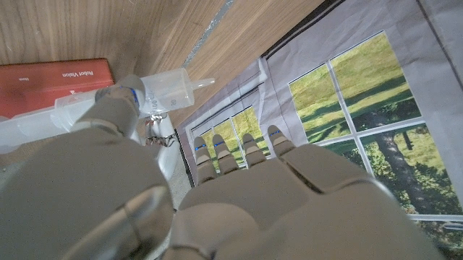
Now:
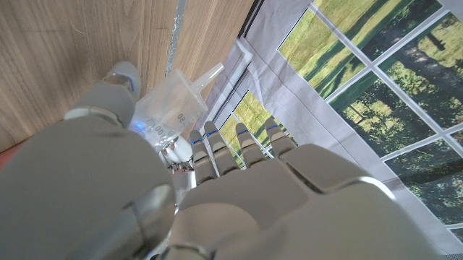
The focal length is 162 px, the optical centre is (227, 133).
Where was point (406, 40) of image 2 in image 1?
[387, 128]
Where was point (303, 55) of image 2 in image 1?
[307, 99]
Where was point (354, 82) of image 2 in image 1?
[337, 142]
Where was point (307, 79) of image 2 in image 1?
[303, 120]
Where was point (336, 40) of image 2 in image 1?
[336, 100]
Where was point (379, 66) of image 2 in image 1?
[361, 138]
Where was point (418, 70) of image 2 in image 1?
[387, 156]
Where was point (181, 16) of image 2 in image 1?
[218, 21]
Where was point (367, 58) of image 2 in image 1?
[354, 128]
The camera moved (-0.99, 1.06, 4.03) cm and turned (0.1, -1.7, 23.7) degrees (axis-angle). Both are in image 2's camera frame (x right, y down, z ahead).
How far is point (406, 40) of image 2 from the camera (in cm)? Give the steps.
In image 1: (387, 128)
Lens distortion: small, but non-square pixels can throw off triangulation
Estimated depth ≈ 31.2 cm
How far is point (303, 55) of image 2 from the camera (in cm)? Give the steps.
In image 1: (307, 99)
Lens distortion: small, but non-square pixels can throw off triangulation
Estimated depth ≈ 42.7 cm
